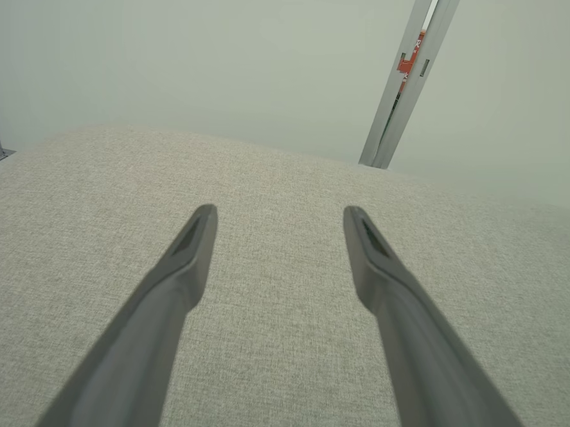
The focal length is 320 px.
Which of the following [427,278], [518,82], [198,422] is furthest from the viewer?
[518,82]

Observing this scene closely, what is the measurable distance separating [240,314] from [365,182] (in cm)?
26.1

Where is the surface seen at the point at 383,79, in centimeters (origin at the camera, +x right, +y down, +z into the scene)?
(21.3, -29.0, 66.2)

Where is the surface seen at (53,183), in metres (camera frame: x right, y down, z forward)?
(-0.228, -0.029, 0.291)

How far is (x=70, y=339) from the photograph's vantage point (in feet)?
0.594

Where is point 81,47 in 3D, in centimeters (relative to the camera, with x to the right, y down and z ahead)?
(-45.7, -37.4, 64.7)

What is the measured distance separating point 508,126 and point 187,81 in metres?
0.734

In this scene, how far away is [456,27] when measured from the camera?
1.962 feet

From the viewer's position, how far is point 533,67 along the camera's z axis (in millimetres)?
632

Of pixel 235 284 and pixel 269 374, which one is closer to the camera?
pixel 269 374

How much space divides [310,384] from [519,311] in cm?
19.7

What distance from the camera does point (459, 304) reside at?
0.849ft

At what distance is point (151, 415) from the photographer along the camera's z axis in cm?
6.1

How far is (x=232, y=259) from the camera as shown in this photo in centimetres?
24.9

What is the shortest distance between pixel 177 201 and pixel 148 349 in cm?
24.7

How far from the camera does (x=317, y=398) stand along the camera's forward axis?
0.606ft

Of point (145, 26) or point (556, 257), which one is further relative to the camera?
point (145, 26)

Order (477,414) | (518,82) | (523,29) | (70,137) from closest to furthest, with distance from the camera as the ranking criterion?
(477,414) < (70,137) < (523,29) < (518,82)

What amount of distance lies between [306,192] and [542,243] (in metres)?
0.281

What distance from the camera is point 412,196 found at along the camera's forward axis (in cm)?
39.6

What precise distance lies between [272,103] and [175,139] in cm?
33.8

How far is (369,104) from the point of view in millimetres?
695
